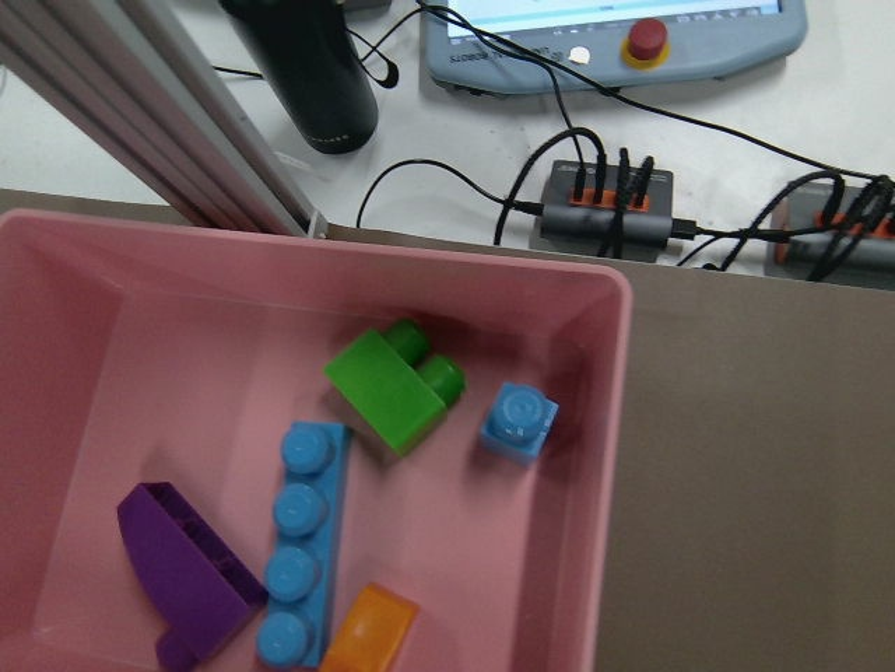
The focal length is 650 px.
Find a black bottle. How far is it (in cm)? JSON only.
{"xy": [299, 45], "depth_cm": 42.5}
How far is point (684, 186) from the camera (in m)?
0.512
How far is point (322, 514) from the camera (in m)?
0.349
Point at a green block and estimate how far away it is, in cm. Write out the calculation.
Pixel: (402, 395)
Opposite edges: (356, 339), (436, 419)
Apparent span = √((436 - 356)² + (419 - 339)²) = 113 px
Physical span ≈ 6.4 cm
Distance from the camera = focal length × physical span / apparent span = 650 × 6.4 / 113 = 36.8 cm
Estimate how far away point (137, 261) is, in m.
0.374
